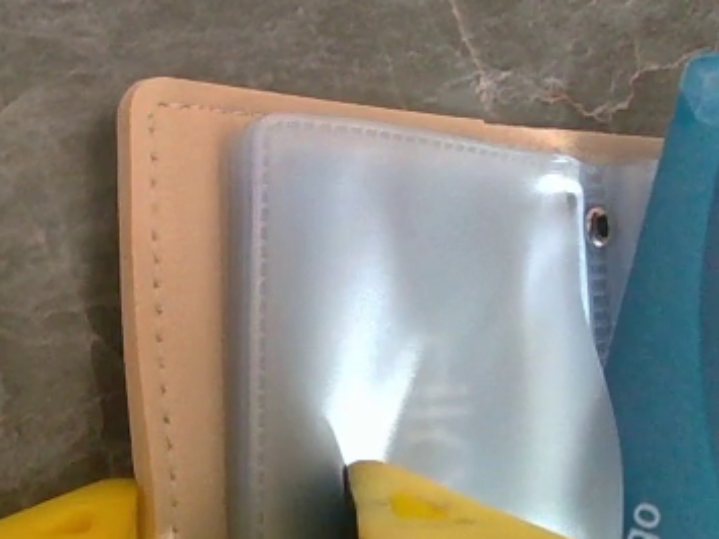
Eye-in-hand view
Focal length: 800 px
(1) farther from camera: the spot at (343, 420) than the spot at (636, 325)?
Solution: no
(2) farther from camera: the tan card holder @ (148, 339) than the spot at (523, 294)?
Solution: no
(3) farther from camera: the spot at (614, 388) than the spot at (294, 402)?
Solution: yes
(4) farther from camera: the spot at (357, 473) than the spot at (533, 458)?
Solution: no
(5) If you stretched a string from the tan card holder @ (148, 339) straight to the spot at (343, 420), how long would it be?
Solution: The spot at (343, 420) lies at a distance from the tan card holder @ (148, 339) of about 0.026 m.
